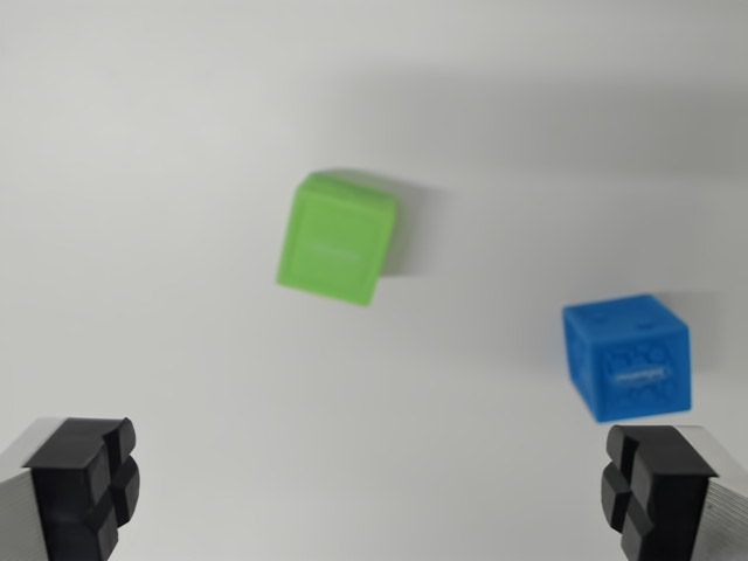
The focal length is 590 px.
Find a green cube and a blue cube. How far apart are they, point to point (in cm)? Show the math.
Green cube: pixel (341, 222), depth ≈ 31.4 cm
Blue cube: pixel (627, 344), depth ≈ 33.1 cm
Difference across the image ≈ 17.1 cm
Depth difference = 33.1 - 31.4 = 1.7 cm
Total distance = sqrt(difference across the image^2 + depth difference^2) = sqrt(17.1^2 + 1.7^2) = 17.2 cm
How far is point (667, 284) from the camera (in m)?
0.373
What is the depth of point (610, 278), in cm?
37.3
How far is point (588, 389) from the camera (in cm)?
35.0
